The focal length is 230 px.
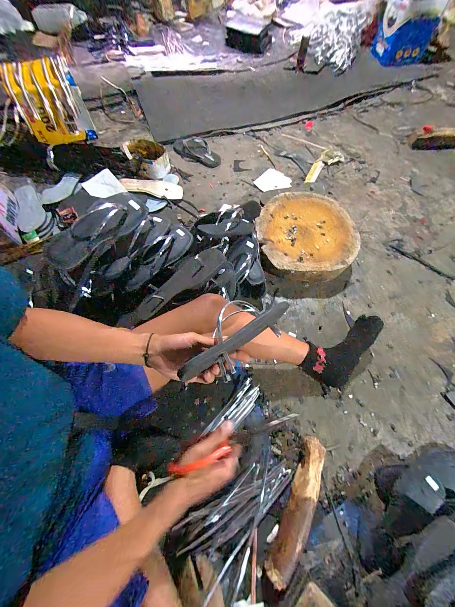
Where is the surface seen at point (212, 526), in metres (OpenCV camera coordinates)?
(-0.032, 0.485, 0.494)

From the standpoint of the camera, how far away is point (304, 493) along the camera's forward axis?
1.621 ft

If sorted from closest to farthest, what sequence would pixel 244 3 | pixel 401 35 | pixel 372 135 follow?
pixel 372 135 < pixel 401 35 < pixel 244 3

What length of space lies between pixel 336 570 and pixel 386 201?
1342mm

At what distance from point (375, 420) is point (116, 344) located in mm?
677

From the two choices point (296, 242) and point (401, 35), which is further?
point (401, 35)

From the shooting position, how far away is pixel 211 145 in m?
1.08

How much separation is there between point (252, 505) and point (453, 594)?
38.5cm

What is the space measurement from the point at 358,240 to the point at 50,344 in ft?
2.90

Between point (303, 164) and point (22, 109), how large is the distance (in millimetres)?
1282

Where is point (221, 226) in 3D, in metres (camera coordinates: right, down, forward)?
(-0.016, -0.216, 0.639)

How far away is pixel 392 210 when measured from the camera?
105.3 cm

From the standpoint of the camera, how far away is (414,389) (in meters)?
0.65

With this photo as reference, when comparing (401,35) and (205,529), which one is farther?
(401,35)

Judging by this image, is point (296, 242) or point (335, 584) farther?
point (296, 242)

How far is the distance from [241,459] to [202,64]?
92.88 inches

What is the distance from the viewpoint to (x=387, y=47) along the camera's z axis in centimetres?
153.6

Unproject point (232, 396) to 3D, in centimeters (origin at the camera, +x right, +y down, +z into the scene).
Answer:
(1.4, 25.4, 62.1)

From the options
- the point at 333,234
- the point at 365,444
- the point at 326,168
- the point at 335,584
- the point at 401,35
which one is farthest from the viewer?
the point at 401,35

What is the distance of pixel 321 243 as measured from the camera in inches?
30.83

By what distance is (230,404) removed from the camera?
607 millimetres

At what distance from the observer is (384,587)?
446 mm

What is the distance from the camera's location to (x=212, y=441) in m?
0.36
